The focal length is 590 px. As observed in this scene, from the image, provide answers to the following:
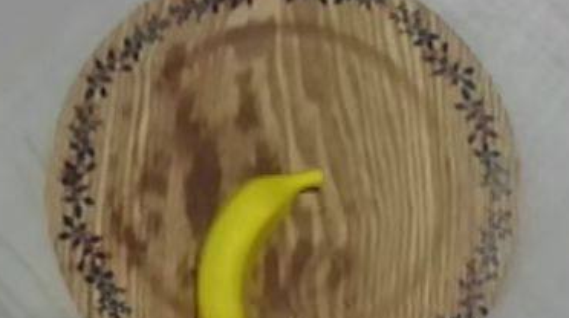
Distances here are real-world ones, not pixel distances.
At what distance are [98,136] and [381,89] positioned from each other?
0.665ft

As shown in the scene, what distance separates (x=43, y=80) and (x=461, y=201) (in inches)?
12.52

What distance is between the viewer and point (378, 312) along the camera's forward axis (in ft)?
1.24

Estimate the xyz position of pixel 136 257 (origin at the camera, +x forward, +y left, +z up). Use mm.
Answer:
(391, 100, -66)

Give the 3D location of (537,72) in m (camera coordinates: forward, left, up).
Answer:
(0.411, -0.189, 0.067)

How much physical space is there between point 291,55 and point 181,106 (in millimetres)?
85

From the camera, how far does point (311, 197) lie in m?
0.40

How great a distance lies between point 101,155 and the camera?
406 millimetres

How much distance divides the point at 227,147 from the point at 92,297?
0.456 feet

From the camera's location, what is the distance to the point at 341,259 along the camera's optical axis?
388mm

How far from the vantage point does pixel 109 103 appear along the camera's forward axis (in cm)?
41.4

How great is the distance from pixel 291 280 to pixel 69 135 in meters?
0.19

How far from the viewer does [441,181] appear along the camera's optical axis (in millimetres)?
394

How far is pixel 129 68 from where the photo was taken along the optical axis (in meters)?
0.42

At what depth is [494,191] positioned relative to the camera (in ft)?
1.27

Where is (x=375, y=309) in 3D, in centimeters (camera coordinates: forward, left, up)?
(37.9, -6.0, -9.9)

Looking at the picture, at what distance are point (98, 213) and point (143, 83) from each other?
0.10m

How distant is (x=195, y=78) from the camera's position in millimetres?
416
